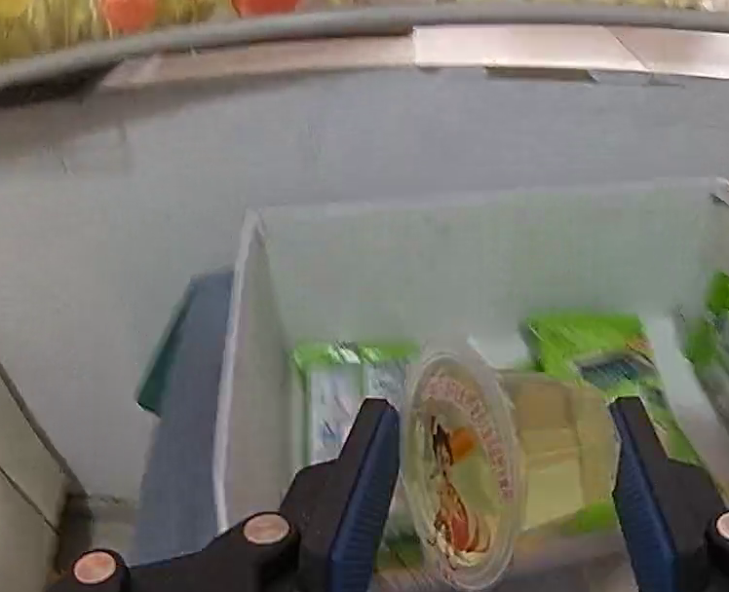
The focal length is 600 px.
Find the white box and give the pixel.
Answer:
(474, 256)

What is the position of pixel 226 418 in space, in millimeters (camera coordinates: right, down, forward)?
(-53, 46, 221)

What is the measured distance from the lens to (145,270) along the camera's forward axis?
0.58 metres

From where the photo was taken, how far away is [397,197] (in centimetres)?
52.4

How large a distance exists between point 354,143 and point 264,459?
0.30 m

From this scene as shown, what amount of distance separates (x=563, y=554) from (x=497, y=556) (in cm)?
9.1

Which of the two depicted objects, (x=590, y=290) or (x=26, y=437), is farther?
(x=26, y=437)

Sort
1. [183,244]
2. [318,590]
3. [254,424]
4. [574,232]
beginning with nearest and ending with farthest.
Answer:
[318,590], [254,424], [574,232], [183,244]

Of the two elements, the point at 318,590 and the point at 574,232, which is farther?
the point at 574,232

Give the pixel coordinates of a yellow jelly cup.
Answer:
(514, 457)

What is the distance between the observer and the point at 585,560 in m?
0.17

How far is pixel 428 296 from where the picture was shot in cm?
36.2

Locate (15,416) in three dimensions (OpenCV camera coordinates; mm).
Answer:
(-499, 170, 728)

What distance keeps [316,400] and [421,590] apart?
182mm

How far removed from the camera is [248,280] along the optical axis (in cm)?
29.3

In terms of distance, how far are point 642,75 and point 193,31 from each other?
14.35 inches

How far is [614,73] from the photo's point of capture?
445 millimetres

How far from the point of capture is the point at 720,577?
66 millimetres

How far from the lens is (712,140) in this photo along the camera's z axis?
0.47 meters
